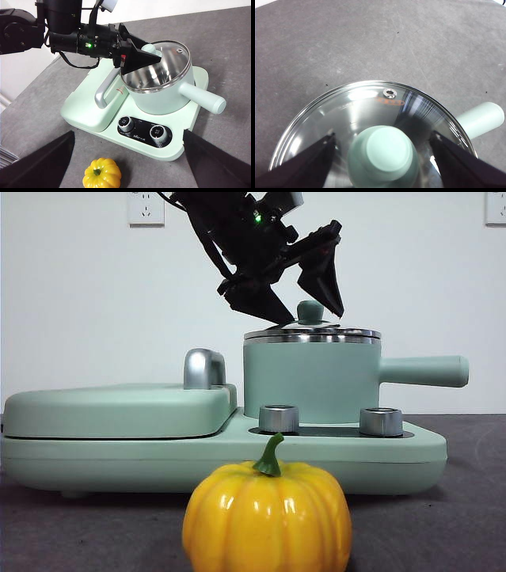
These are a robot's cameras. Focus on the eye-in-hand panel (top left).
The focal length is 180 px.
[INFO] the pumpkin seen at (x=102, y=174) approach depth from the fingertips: 17.6 centimetres
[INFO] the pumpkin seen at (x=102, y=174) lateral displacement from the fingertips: Left 5.4 centimetres
